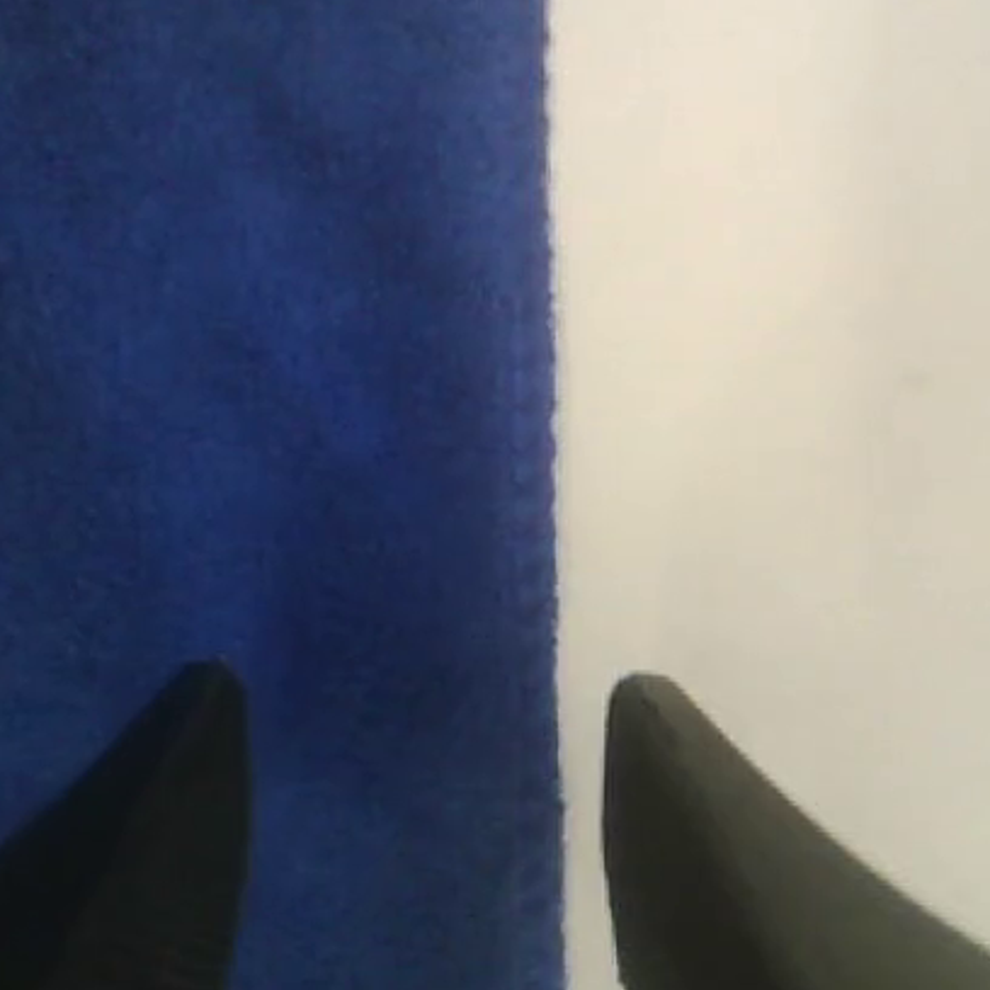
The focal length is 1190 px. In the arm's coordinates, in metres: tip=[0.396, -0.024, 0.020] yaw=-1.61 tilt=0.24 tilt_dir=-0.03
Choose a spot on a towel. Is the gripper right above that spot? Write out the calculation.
Towel: pixel (100, 282)
Going straight down, the gripper lands at: (418, 733)
Offset right in the picture ≈ -0.033 m
Offset up in the picture ≈ 0.047 m
Picture right, in the arm's axes = (cos(yaw), sin(yaw)) = (cos(-1.61), sin(-1.61)) = (-0.039, -0.999)
Picture up, in the arm's axes = (-sin(yaw), cos(yaw)) = (0.999, -0.039)
Move = offset right × picture right + offset up × picture up = -0.033 × (-0.039, -0.999) + 0.047 × (0.999, -0.039) = (0.048, 0.031) m
Target = tip + move = (0.396, -0.024) + (0.048, 0.031) = (0.444, 0.007) m
Distance to move = √(0.048² + 0.031²) = 0.057 m
Lined up (within 0.02 m)? 0.057 ≥ 0.02, so no
